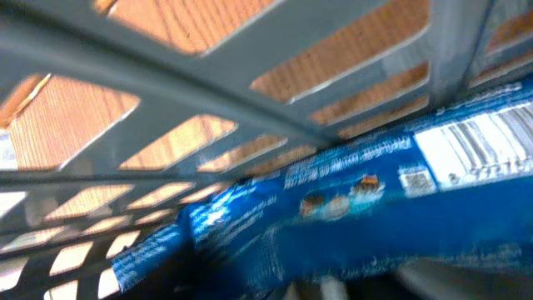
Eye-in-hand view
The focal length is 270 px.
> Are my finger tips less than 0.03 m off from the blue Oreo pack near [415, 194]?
No.
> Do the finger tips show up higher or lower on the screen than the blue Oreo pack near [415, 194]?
Lower.
